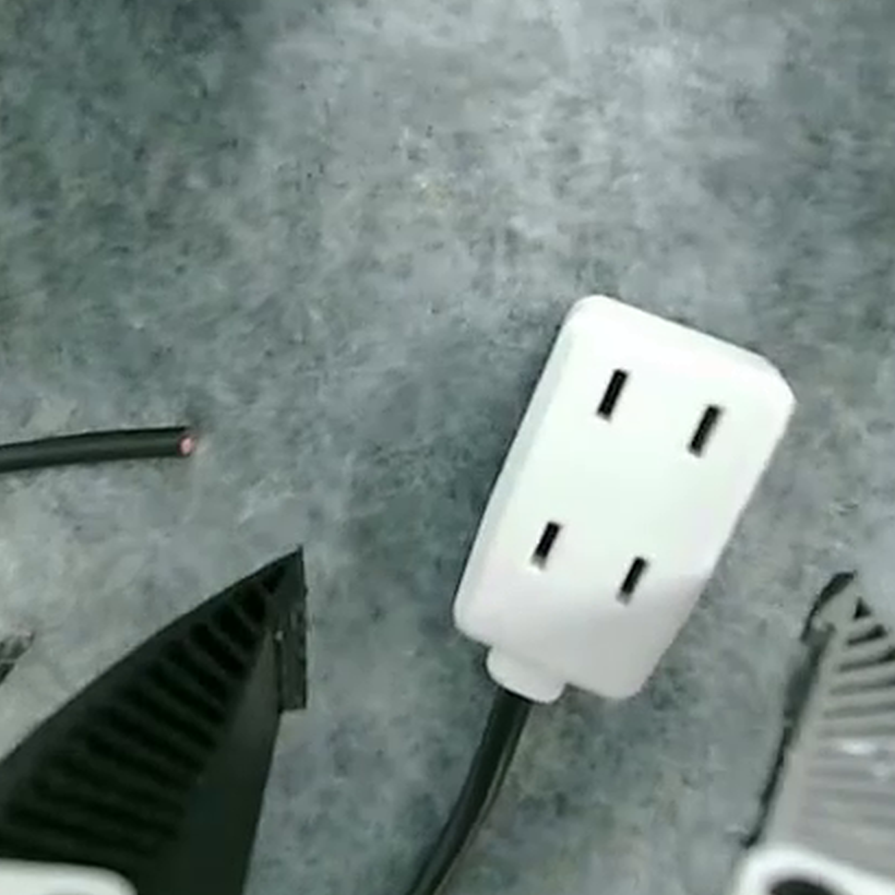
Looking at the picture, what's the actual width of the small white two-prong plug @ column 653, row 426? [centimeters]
2.9 centimetres
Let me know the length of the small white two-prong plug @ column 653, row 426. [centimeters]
5.4 centimetres
